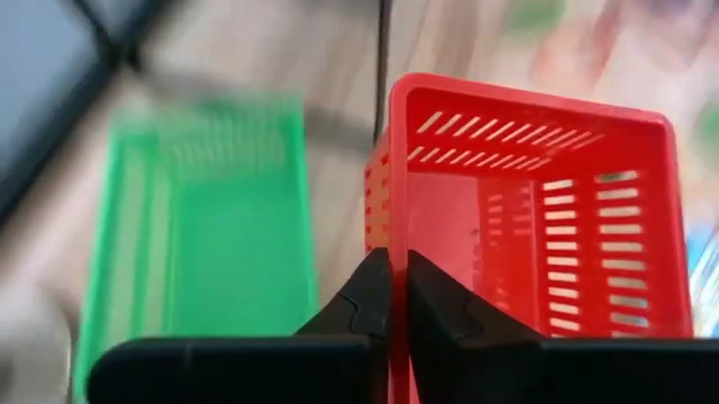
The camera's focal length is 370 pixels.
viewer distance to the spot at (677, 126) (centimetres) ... 29.5
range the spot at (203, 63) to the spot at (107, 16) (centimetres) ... 10.1
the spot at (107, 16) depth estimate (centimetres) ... 33.0
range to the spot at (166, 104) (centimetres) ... 30.7
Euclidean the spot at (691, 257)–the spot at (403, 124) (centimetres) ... 26.7
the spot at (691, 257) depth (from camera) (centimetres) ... 24.8
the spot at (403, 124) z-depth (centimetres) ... 10.1
